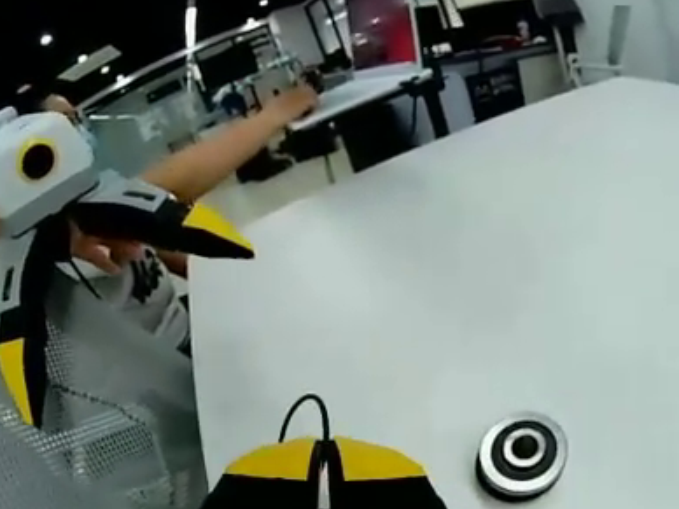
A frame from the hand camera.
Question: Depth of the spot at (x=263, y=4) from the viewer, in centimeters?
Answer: 391.4

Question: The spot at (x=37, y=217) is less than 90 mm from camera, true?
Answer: Nope.

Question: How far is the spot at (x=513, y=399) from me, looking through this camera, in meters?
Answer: 0.172

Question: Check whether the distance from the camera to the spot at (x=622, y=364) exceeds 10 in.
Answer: Nope.

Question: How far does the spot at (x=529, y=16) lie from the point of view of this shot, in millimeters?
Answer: 1822

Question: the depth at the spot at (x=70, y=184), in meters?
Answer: 0.186

